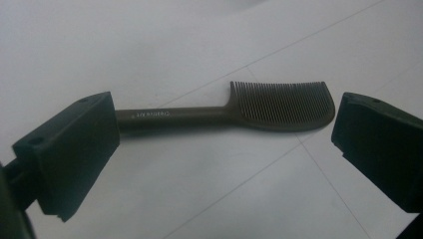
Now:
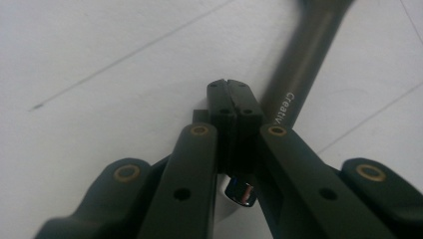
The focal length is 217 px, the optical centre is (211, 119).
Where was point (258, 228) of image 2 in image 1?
out of view
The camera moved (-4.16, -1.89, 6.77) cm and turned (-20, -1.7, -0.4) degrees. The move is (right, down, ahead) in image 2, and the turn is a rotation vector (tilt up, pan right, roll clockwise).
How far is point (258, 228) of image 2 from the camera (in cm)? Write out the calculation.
In image 1: out of view, so can't triangulate
Depth ≈ 11.4 cm
